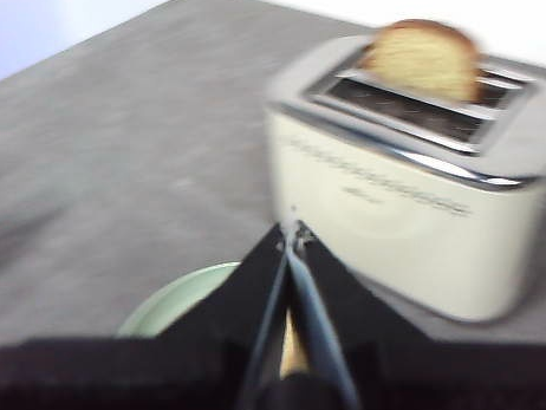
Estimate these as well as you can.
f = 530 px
Pushing the toaster from its left side in the image, would it travel toward the middle or the edge of the photo?
the edge

If the photo were mistakenly rotated 180 degrees and then flipped top-to-bottom, which side of centre would the toaster be on, left or right?
left

Were the mint-green plate near (180,294) exchanged with an item placed at the very middle of the picture, in which direction, right or left, would the mint-green plate near (180,294) be carried?
right

